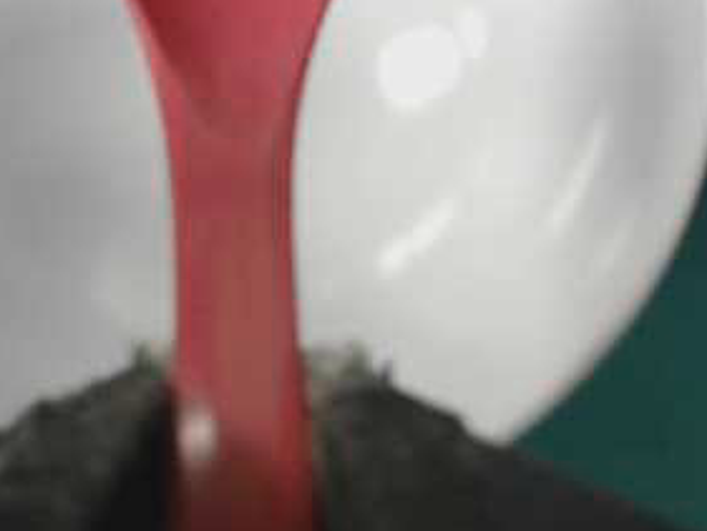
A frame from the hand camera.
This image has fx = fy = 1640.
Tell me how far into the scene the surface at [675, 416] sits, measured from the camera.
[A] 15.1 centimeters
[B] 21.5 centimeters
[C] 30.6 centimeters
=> [C]
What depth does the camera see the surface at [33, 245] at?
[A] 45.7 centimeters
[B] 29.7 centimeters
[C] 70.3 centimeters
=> [B]
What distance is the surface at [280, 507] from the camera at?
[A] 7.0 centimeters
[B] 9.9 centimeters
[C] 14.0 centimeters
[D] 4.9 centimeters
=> [C]
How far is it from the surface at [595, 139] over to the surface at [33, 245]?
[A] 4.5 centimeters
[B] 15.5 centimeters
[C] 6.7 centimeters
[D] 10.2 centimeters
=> [D]
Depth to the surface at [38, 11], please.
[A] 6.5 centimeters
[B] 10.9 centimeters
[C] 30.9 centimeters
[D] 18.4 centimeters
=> [C]
